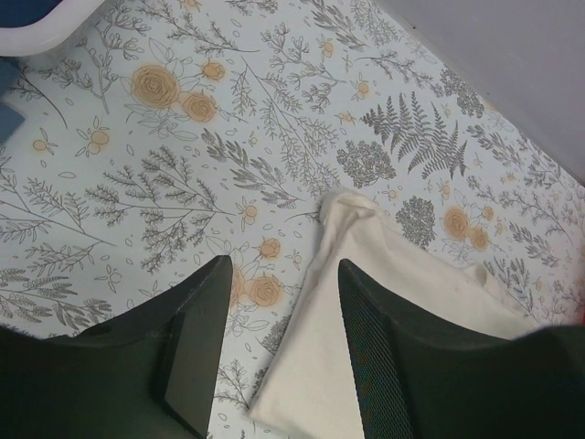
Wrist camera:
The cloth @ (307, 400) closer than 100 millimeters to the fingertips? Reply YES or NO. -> NO
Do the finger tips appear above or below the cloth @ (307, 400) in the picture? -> above
